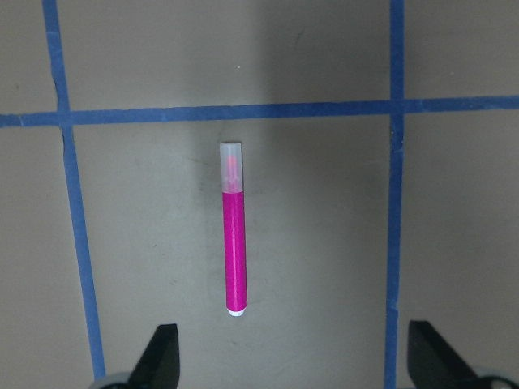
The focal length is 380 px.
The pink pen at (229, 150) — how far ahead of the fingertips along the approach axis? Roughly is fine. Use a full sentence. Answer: For the fingertips to be even with the pink pen, the arm must advance 121 mm.
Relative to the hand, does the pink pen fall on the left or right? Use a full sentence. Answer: With the gripper as reference, the pink pen sits to the left.
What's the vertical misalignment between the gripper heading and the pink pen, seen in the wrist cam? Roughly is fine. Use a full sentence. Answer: Seen from the wrist camera, the pink pen sits off the gripper axis vertically, at 77 mm up.
